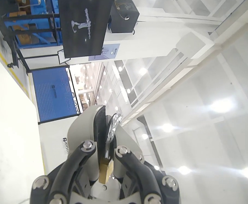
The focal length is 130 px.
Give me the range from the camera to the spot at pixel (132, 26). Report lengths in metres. 3.559 metres
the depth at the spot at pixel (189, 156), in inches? 259.4 inches
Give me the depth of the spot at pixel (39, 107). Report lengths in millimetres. 3079 millimetres
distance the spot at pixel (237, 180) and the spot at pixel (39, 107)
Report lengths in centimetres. 769.5 centimetres
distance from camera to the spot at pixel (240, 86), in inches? 202.1 inches
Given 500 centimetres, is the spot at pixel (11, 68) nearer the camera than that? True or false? True
